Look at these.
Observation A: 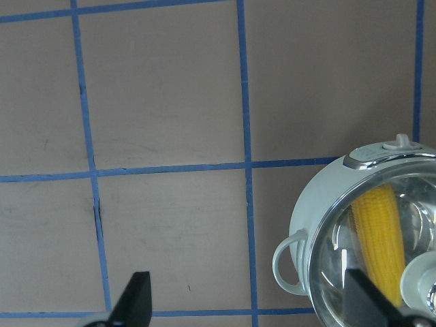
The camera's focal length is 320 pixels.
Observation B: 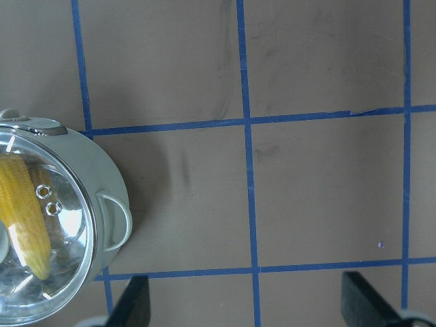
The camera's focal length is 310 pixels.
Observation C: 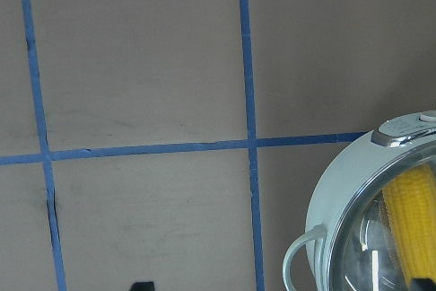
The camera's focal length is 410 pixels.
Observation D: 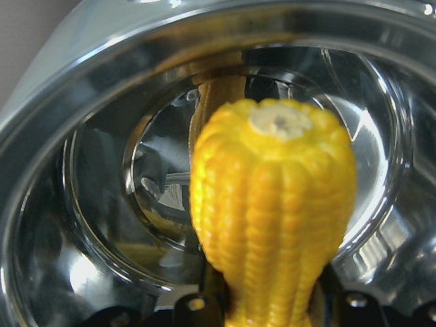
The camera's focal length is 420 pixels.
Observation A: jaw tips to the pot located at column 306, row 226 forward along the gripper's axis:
20.8cm
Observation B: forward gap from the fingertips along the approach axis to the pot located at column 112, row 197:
21.0cm
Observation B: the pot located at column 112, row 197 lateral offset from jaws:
13.8cm to the left
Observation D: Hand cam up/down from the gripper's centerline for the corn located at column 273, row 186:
up
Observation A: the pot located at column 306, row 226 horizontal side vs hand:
right
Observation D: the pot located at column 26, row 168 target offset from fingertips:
7.8cm to the left, 4.3cm up, 2.1cm back
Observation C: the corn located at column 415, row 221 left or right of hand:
right
